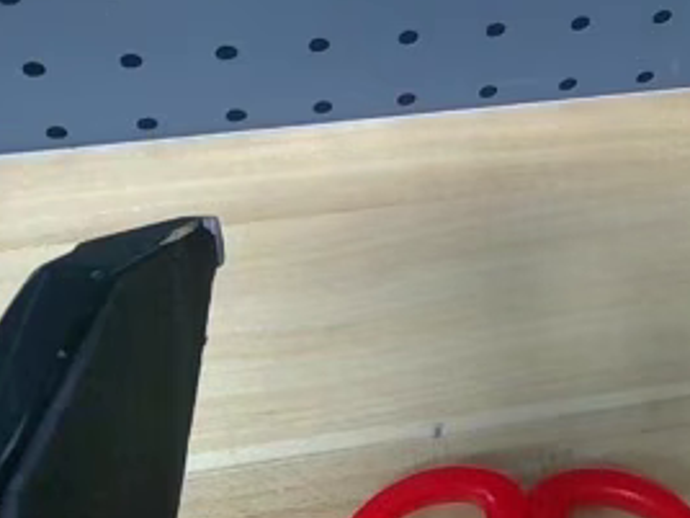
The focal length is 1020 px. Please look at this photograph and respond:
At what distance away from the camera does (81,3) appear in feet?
0.816

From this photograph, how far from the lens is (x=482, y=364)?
0.788 ft

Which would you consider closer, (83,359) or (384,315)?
(83,359)

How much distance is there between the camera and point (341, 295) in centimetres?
25.3

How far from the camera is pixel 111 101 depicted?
0.277 metres

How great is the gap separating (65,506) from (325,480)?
16.1cm

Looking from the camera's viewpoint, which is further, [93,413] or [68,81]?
[68,81]

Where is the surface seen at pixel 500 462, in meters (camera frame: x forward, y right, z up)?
(0.229, 0.035, -0.045)

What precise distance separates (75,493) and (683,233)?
213 mm

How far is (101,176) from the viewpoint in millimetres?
280

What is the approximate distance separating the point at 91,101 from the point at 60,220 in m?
0.032

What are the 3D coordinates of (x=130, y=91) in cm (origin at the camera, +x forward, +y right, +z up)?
(27.4, -5.6, 4.5)

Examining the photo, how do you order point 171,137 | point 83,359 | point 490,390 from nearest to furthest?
point 83,359
point 490,390
point 171,137

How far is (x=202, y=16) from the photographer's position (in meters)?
0.254

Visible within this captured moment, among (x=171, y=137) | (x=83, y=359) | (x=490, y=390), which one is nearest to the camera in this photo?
(x=83, y=359)

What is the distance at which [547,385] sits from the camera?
0.236m

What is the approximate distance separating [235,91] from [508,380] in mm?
106

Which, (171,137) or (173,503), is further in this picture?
(171,137)

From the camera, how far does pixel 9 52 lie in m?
0.260

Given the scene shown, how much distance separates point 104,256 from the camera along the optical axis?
0.088 metres

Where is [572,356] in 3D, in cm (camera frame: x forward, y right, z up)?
(24.0, 5.4, -2.3)

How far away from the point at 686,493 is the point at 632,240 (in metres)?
0.067

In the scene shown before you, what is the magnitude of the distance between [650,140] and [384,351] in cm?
9.9
